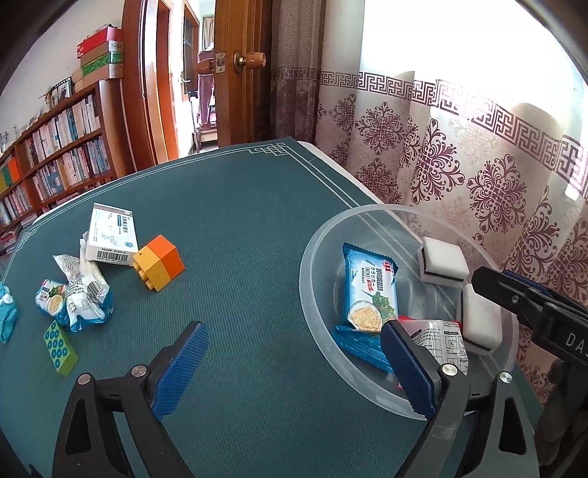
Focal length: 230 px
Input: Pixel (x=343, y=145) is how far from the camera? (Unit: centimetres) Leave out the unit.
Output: 67.9
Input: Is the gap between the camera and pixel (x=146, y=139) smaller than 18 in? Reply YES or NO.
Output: NO.
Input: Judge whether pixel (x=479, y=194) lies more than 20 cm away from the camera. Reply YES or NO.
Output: YES.
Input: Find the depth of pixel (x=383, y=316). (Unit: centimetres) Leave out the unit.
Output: 15.8
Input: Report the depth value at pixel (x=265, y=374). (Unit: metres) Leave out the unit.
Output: 0.147
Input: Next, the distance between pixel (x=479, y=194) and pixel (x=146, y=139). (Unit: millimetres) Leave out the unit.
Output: 1461
